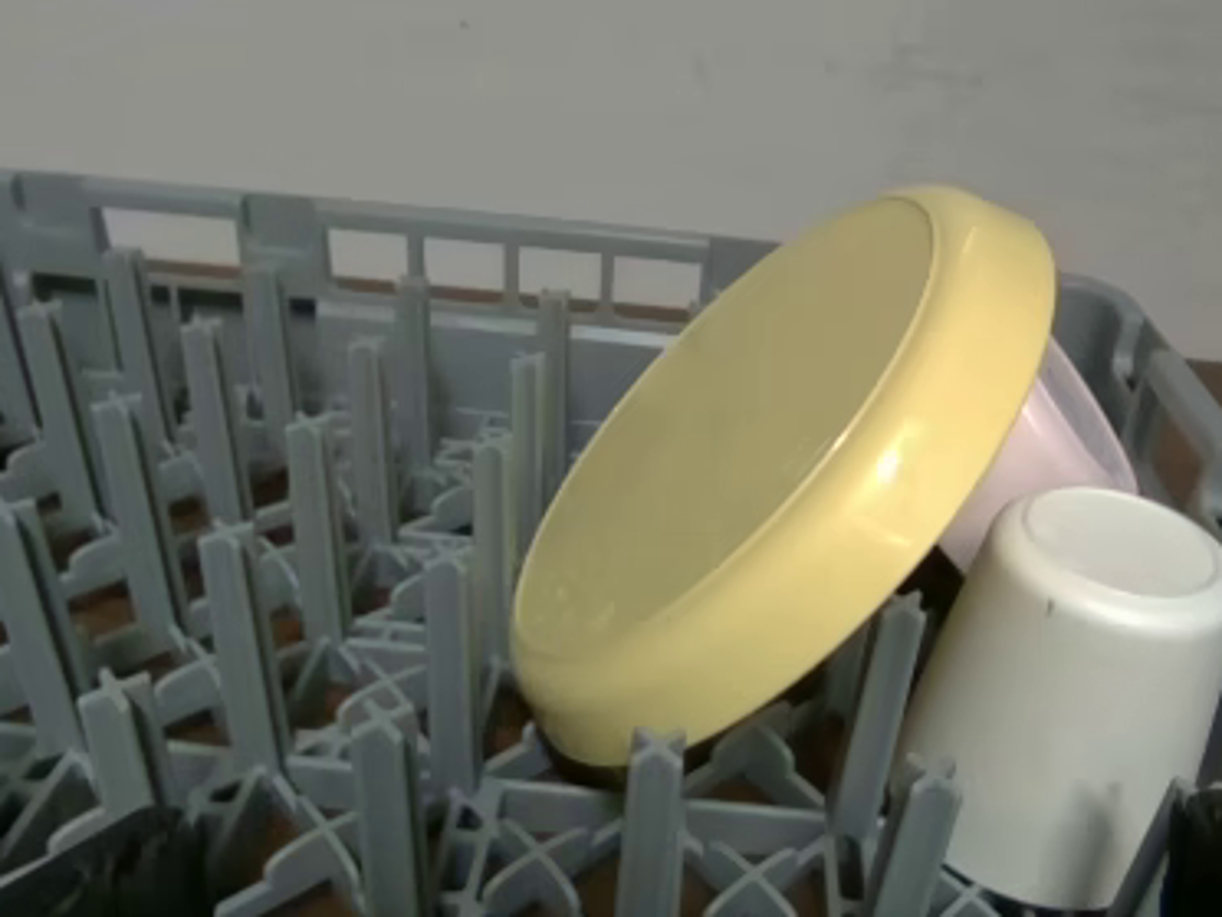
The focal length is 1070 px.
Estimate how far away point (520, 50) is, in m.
0.556
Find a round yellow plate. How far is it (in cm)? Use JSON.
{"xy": [786, 458], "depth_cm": 22.9}
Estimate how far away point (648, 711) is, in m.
0.228
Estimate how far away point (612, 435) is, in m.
0.342
